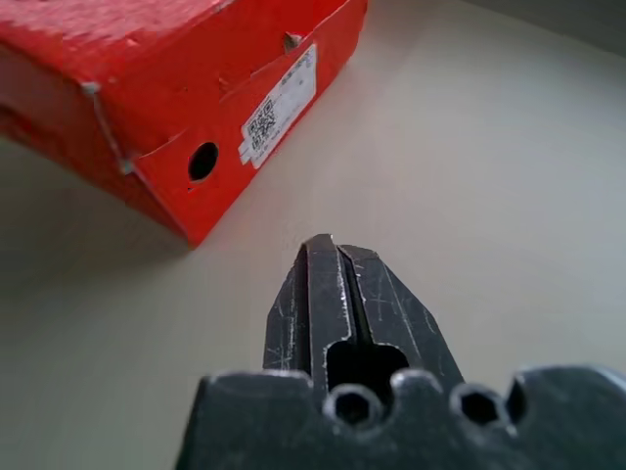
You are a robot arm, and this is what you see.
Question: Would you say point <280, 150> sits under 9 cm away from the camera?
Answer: no

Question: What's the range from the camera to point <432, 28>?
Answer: That's 25.5 cm.

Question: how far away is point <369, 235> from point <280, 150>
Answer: About 6.8 cm apart.

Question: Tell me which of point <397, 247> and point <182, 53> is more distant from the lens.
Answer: Looks like point <397, 247>.

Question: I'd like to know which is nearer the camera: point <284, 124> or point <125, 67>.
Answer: Pretty sure it's point <125, 67>.

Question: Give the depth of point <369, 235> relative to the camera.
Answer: Somewhere near 19.2 cm.

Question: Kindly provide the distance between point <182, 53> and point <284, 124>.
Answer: Roughly 9.4 cm in a straight line.

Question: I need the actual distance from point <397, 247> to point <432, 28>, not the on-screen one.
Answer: Close to 16.2 cm.

